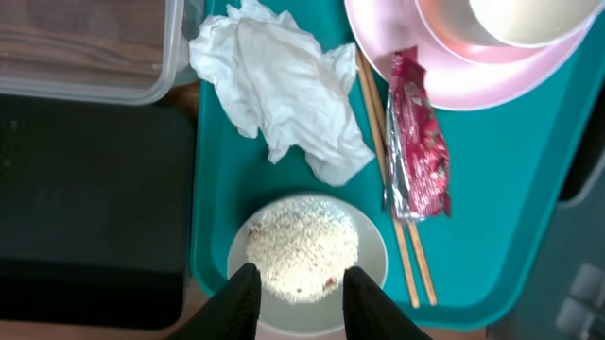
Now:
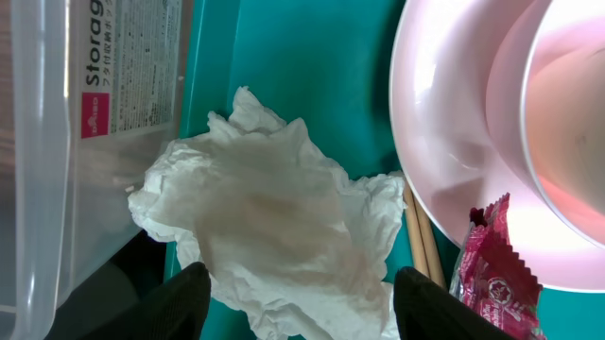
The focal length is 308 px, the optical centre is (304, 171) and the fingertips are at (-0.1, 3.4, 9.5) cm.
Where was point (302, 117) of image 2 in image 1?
[288, 10]
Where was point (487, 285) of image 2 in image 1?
[403, 88]
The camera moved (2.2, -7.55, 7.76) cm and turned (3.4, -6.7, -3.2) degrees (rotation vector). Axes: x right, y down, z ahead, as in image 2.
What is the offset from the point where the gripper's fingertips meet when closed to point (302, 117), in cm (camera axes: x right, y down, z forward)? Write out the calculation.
Match in image 1: (288, 10)
Lens distortion: small
Corrected for the turn = (288, 10) rotated by (-3.4, 6.7, 3.2) degrees = (332, 33)
Disparity in y = 33 - 117 = -84 px
Pixels from centre = 33 - 171 = -138 px
Depth = (focal length * move down - pixels from centre * move ahead) / disparity = (308 * (-7.55) - (-138) * 7.76) / (-84) = (-2325.4 - (-1070.88)) / (-84) = -1254.52 / (-84) = 14.9 cm
Right of the camera = (x - centre x) * depth / focal length = (302 - 304) * 14.9 / 308 = -0.1 cm
Down from the camera = (y - centre y) * depth / focal length = (117 - 171) * 14.9 / 308 = -2.6 cm
From the fingertips = (right, down, depth) - fingertips = (-0.1, -2.6, 14.9) - (-0.1, 3.4, 9.5) = (0.0, -6.0, 5.4) cm
Would closing now pinch that exact spot? no
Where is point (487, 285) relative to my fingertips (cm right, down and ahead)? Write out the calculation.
Match in image 1: (403, 88)
Lens distortion: small
Corrected for the turn = (403, 88) rotated by (-3.4, 6.7, 3.2) degrees = (447, 111)
Disparity in y = 111 - 285 = -174 px
Pixels from centre = 111 - 171 = -60 px
Depth = (focal length * move down - pixels from centre * move ahead) / disparity = (308 * (-7.55) - (-60) * 7.76) / (-174) = (-2325.4 - (-465.6)) / (-174) = -1859.8 / (-174) = 10.7 cm
Right of the camera = (x - centre x) * depth / focal length = (487 - 304) * 10.7 / 308 = 6.4 cm
Down from the camera = (y - centre y) * depth / focal length = (285 - 171) * 10.7 / 308 = 4.0 cm
From the fingertips = (right, down, depth) - fingertips = (6.4, 4.0, 10.7) - (-0.1, 3.4, 9.5) = (6.5, 0.6, 1.2) cm
Would closing now pinch that exact spot? no
